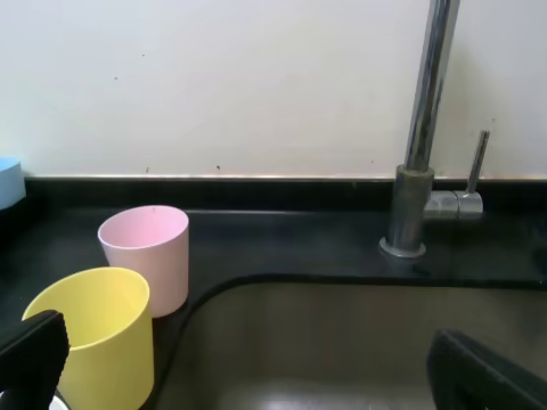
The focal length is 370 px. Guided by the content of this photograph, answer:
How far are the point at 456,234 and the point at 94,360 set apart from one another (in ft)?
1.15

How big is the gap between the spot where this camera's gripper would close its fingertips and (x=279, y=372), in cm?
18.6

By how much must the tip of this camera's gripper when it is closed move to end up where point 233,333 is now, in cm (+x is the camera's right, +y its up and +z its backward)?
(-2.6, -7.1, -19.3)

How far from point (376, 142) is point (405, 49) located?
10.3cm

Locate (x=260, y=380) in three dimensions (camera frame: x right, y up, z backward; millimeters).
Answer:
(-9, -122, -256)

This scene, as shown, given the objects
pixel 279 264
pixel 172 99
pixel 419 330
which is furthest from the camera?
pixel 172 99

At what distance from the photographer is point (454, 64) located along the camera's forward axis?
0.40 m

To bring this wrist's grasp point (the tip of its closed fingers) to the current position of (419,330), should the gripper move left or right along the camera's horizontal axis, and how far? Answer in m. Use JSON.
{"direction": "right", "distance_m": 0.117}

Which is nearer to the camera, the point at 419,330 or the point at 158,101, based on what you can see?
the point at 419,330

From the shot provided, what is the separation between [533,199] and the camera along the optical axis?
42.6cm

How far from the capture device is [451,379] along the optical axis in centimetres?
8.9

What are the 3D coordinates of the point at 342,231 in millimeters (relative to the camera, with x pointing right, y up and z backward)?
(72, -29, -401)

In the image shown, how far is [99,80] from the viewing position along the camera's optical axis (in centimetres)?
42.6

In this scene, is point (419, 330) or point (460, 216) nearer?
point (419, 330)

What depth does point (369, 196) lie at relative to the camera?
43.8cm

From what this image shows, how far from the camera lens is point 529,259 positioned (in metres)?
0.35

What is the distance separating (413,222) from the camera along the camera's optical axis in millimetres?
351

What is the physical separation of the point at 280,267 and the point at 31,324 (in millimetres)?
281

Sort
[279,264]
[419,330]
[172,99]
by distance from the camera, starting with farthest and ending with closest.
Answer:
[172,99] → [279,264] → [419,330]

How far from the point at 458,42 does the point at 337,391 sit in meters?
0.35

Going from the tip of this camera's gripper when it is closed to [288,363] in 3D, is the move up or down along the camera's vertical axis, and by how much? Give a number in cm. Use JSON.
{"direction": "down", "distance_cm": 8.4}

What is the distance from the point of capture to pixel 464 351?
8.5cm

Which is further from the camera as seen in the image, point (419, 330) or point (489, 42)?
point (489, 42)

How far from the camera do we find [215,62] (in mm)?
415

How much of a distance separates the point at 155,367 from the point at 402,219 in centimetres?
24.6

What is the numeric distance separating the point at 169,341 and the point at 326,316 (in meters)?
0.12

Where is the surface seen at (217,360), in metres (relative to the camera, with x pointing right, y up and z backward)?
(-0.042, -0.114, -0.269)
